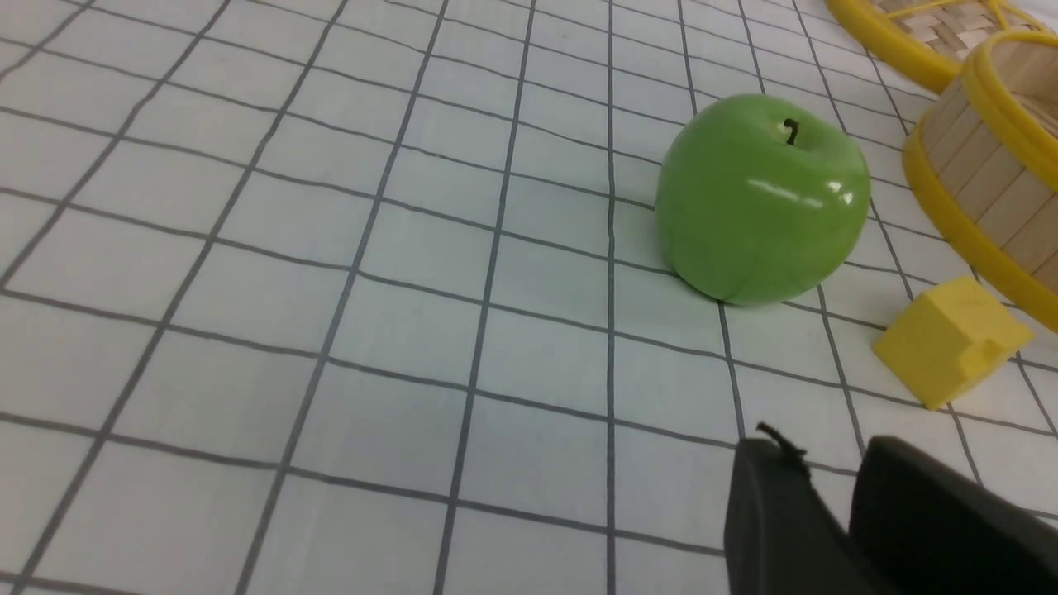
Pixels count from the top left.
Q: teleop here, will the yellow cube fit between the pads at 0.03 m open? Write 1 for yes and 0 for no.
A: 0
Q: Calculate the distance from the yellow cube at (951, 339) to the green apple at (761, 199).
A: 0.096 m
